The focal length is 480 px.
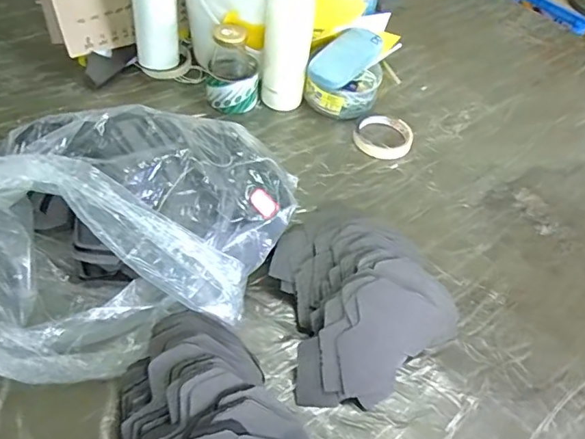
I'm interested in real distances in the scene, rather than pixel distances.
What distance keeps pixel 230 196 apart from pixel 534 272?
15.92 inches

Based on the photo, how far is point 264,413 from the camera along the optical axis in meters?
0.40

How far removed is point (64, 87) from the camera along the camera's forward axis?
744mm

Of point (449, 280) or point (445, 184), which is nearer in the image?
point (449, 280)

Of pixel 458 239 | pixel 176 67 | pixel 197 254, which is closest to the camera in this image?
pixel 197 254

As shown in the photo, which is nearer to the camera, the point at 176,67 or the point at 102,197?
the point at 102,197

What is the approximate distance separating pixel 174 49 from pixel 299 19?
9.19 inches

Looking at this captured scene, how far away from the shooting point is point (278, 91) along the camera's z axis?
75.4cm

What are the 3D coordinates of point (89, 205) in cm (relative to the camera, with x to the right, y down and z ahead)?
(-18.2, -1.3, 43.0)

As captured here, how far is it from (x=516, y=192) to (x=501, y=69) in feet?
1.11

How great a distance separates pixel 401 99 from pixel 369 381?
0.51 m

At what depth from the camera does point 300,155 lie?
0.72m

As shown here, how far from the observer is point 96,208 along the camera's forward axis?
0.43m

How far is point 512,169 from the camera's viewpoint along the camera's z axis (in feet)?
2.35

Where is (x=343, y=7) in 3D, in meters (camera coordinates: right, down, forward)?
(0.079, -0.329, 0.726)

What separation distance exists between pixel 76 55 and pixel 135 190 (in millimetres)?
450

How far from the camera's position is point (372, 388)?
0.48 m

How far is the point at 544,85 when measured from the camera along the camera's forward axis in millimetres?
857

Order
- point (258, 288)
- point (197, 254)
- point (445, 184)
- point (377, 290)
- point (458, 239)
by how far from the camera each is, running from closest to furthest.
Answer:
point (197, 254) → point (377, 290) → point (258, 288) → point (458, 239) → point (445, 184)

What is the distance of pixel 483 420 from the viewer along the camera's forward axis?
474 millimetres

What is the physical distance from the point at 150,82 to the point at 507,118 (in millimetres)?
605

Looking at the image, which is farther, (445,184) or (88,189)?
(445,184)

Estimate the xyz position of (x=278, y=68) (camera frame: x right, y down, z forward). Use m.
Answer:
(-0.021, -0.232, 0.725)
